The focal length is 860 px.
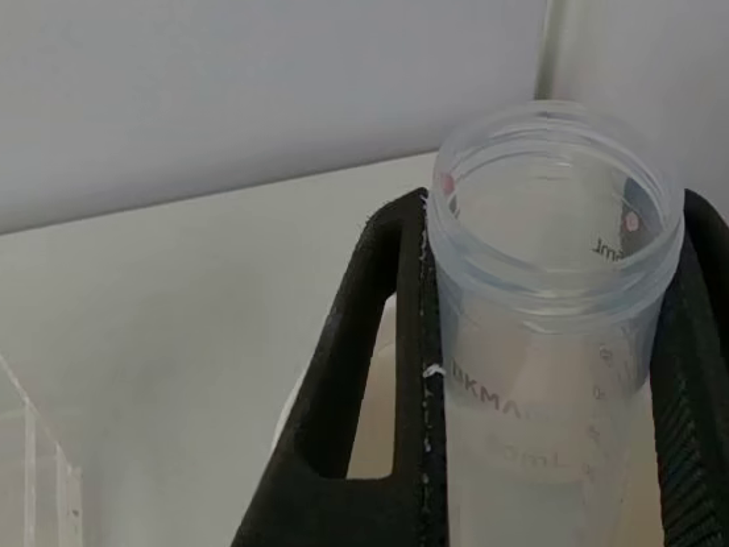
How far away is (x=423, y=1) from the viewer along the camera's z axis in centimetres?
28.9

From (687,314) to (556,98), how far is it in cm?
24.9

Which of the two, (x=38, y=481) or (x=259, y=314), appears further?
(x=259, y=314)

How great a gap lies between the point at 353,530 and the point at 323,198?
24.2cm

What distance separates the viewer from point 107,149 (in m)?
0.303

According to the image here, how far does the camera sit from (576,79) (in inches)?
12.55

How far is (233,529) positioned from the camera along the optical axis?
237 millimetres

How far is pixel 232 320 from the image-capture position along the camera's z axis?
281 mm

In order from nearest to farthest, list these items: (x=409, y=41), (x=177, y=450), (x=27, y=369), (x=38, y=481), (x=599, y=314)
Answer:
(x=599, y=314), (x=38, y=481), (x=177, y=450), (x=27, y=369), (x=409, y=41)

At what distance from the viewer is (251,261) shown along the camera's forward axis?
298 millimetres

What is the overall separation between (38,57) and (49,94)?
0.045 feet

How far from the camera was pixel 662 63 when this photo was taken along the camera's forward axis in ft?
0.840

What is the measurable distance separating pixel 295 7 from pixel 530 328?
0.661 ft

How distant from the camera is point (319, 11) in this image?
28.2 cm

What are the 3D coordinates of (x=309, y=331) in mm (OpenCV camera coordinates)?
(-17, 18, 278)

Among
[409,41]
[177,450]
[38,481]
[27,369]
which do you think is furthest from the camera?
[409,41]

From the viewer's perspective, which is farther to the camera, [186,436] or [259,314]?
[259,314]

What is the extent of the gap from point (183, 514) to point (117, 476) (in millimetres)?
23

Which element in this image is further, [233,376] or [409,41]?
[409,41]

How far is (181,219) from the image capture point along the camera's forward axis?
311mm

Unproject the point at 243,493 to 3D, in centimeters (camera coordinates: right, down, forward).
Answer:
(-3.2, 6.0, 24.3)

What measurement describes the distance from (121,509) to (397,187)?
144 mm

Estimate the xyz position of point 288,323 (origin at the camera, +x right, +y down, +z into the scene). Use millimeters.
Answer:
(-23, 16, 279)
